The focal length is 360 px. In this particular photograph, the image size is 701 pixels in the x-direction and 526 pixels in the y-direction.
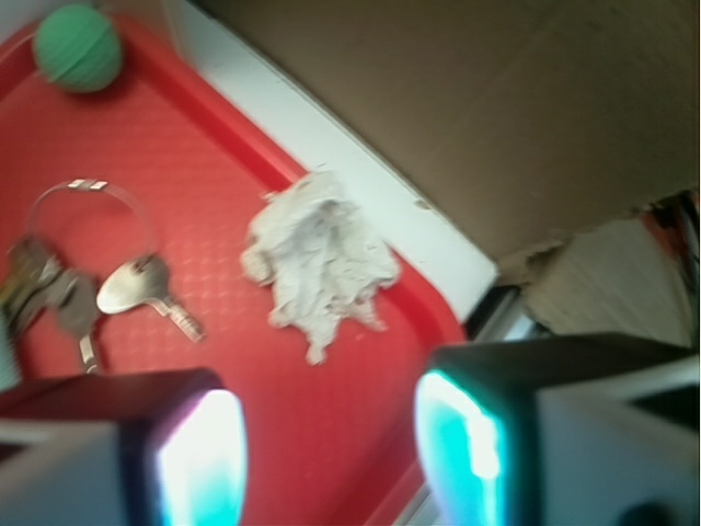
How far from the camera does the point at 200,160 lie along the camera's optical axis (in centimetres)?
17.8

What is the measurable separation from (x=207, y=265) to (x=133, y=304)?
0.037 m

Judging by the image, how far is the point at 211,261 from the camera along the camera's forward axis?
0.563 feet

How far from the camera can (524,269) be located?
18.9 cm

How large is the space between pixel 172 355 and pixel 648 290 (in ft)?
0.889

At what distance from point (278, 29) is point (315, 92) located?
3.6cm

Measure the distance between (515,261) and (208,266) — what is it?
0.519 feet

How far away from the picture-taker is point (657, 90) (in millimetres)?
95

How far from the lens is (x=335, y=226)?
0.159 meters

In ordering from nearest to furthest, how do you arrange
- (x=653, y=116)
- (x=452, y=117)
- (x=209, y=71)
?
(x=653, y=116), (x=452, y=117), (x=209, y=71)

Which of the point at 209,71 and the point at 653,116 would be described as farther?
the point at 209,71

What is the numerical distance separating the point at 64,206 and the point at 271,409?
0.447 feet

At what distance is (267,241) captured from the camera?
14.5 centimetres

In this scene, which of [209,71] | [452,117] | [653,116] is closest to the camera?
[653,116]

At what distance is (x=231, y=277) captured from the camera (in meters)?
0.172

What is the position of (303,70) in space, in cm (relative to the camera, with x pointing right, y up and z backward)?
(-1.5, 10.5, -18.8)

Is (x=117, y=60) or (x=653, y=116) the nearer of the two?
(x=653, y=116)

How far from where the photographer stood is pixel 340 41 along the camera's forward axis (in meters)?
0.160

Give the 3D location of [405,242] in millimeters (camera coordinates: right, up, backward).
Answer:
(40, 14, -199)

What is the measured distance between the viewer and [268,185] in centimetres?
18.0

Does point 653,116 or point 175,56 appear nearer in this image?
point 653,116

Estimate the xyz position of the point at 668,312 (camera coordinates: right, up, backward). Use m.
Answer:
(0.210, -0.028, -0.206)

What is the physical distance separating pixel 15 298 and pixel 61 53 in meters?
0.111
